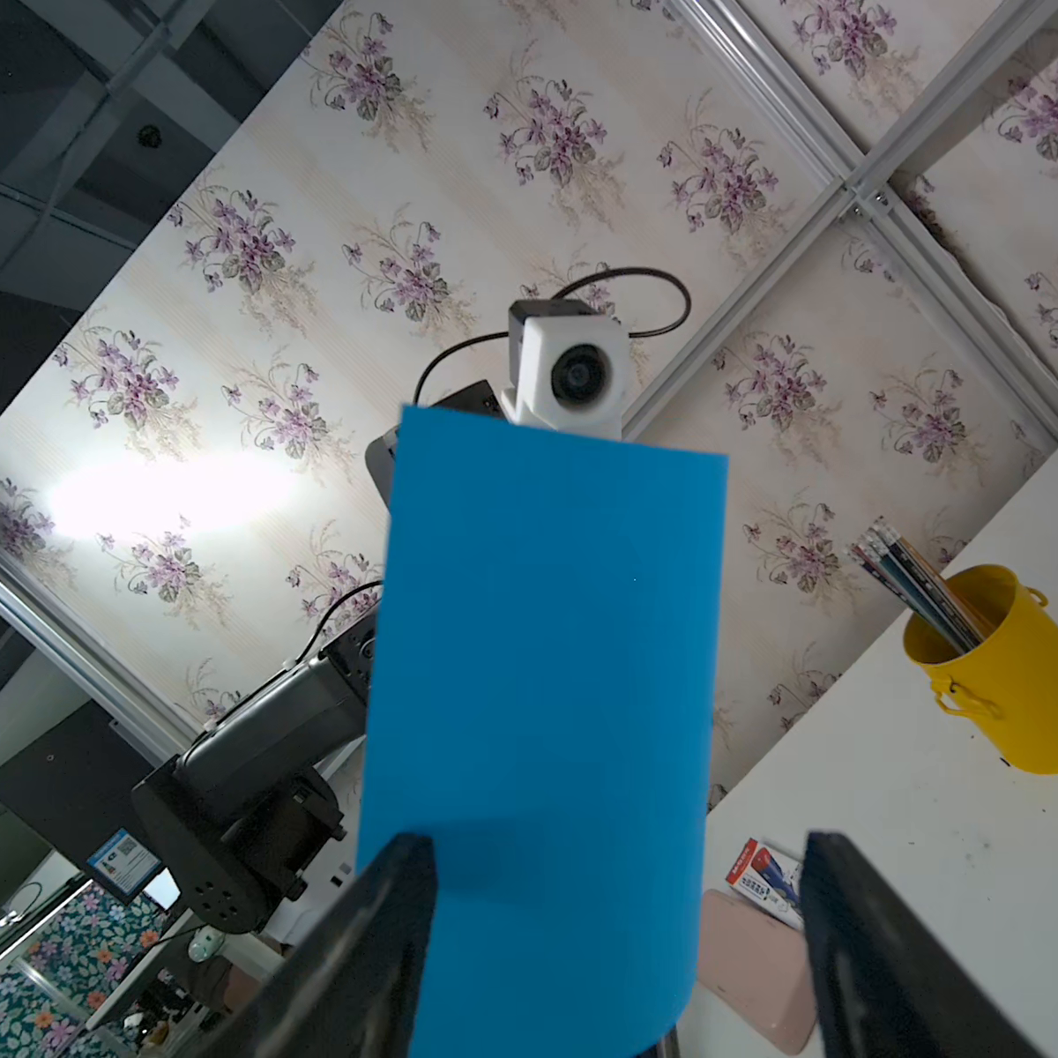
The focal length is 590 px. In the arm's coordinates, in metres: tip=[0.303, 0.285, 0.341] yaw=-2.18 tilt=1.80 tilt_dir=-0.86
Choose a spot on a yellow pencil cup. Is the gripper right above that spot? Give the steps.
Yellow pencil cup: pixel (1017, 676)
Where the gripper would land: (609, 863)
Error right in the picture ≈ 0.137 m
Error up in the picture ≈ 0.305 m
Picture right, in the arm's axes = (cos(yaw), sin(yaw)) = (cos(-2.18), sin(-2.18)) = (-0.572, -0.820)
Picture up, in the arm's axes = (-sin(yaw), cos(yaw)) = (0.820, -0.572)
Move = error right × picture right + error up × picture up = 0.137 × (-0.572, -0.820) + 0.305 × (0.820, -0.572) = (0.172, -0.287) m
Target = tip + move = (0.303, 0.285) + (0.172, -0.287) = (0.475, -0.002) m
Distance to move = √(0.172² + (-0.287)²) = 0.335 m
Lined up (within 0.02 m)? 0.335 ≥ 0.02, so no
